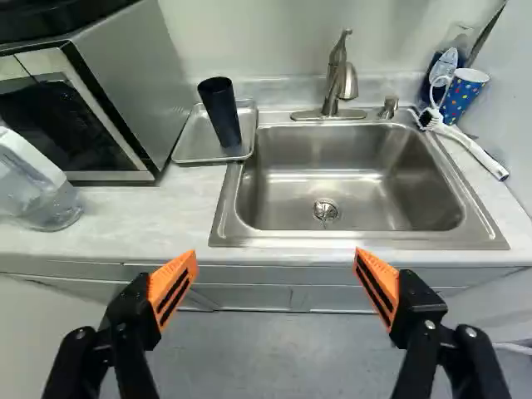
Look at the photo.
Query: If the two objects switched spots, which would shift right in the camera's view, the faucet or the dark cup at (222, 112)?
Result: The dark cup.
Query: Loading items starting from the right side of the image, is the faucet loaded after or before the blue cup at (468, 82)?
Result: After.
